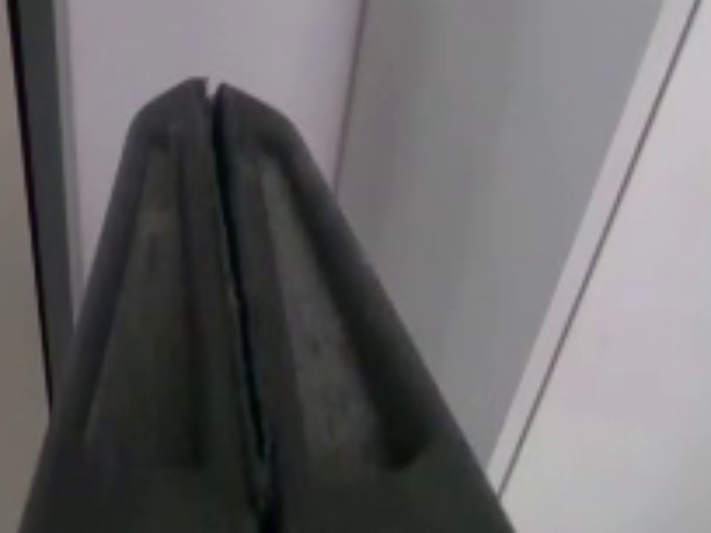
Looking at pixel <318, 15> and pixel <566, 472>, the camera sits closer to pixel <566, 472>.
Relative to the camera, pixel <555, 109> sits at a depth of 453 mm.
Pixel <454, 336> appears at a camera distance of 591 mm.
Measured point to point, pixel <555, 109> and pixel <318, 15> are 298 mm apart.
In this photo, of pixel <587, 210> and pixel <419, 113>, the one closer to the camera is pixel <587, 210>.
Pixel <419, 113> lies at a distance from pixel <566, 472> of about 191 mm.
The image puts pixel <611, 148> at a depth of 414 mm.
